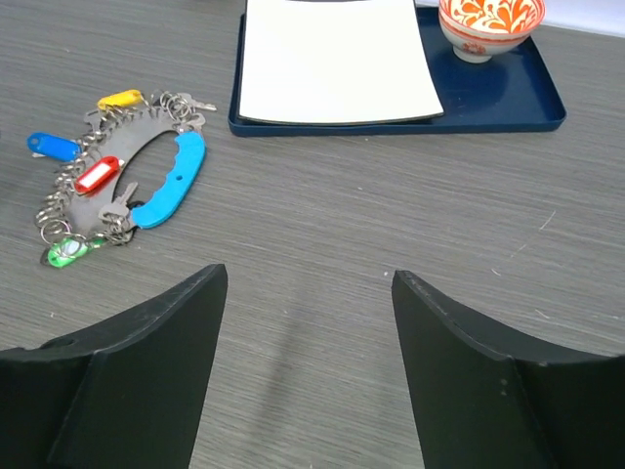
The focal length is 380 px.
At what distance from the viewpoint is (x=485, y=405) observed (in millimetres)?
71

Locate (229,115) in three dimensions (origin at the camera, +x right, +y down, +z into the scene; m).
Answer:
(-0.089, -0.124, 0.400)

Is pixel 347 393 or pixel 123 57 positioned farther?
pixel 123 57

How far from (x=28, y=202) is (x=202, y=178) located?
166 mm

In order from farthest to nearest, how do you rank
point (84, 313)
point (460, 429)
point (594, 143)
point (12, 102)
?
point (12, 102), point (594, 143), point (84, 313), point (460, 429)

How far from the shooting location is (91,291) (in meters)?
0.32

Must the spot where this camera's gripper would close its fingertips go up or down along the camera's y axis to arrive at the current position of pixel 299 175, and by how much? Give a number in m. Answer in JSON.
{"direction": "up", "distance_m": 0.076}

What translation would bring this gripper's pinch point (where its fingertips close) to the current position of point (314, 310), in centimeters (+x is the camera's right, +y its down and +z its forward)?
(0.4, 4.4, 16.2)

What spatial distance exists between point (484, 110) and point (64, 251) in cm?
44.4

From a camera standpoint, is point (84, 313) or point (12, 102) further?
point (12, 102)

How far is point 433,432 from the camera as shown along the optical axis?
0.10m

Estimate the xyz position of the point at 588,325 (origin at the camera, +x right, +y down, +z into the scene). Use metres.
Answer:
(0.221, 0.074, 0.305)

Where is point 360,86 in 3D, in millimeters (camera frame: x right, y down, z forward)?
(51, -160, 415)

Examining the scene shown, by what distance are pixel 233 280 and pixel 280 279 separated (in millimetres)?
40

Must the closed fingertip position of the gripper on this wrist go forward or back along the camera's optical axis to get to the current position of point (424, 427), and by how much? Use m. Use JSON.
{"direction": "back", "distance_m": 0.039}

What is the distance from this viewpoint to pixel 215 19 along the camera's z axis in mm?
505

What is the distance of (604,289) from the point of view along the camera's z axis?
0.32 metres

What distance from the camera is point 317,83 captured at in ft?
1.37

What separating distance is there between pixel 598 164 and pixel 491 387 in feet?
1.38

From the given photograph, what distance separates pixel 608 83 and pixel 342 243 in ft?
1.26

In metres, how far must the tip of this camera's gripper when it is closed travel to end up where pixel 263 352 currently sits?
0.17

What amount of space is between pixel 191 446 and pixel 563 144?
443mm

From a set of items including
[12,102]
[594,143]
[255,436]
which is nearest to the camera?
[255,436]

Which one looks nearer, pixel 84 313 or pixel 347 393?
pixel 347 393

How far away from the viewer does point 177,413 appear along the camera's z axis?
4.01 inches

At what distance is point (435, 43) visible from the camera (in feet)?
1.56

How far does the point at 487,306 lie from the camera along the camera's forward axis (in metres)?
0.31
